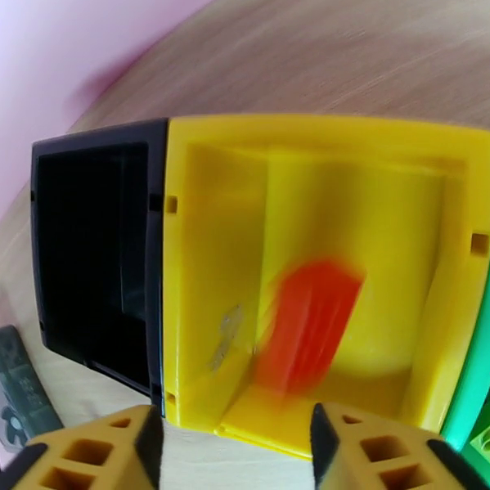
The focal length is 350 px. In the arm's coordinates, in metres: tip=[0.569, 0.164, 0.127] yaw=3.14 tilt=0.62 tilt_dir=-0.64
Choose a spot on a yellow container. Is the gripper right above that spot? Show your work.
Yellow container: pixel (222, 238)
Spot straight below the gripper: (332, 317)
Offset right in the image ~ -0.043 m
Offset up in the image ~ 0.045 m
Image right, in the arm's axes = (cos(yaw), sin(yaw)) = (cos(3.14), sin(3.14)) = (-1.000, 0.002)
Image up, in the arm's axes = (-sin(yaw), cos(yaw)) = (-0.002, -1.000)
Move = offset right * image right + offset up * image up = -0.043 * (-1.000, 0.002) + 0.045 * (-0.002, -1.000) = (0.043, -0.045) m
Goal = tip + move = (0.569, 0.164) + (0.043, -0.045) = (0.612, 0.119) m
Length of the move = sqrt(0.043**2 + (-0.045)**2) = 0.062 m
Lined up (within 0.02 m)? 0.062 >= 0.02, so no
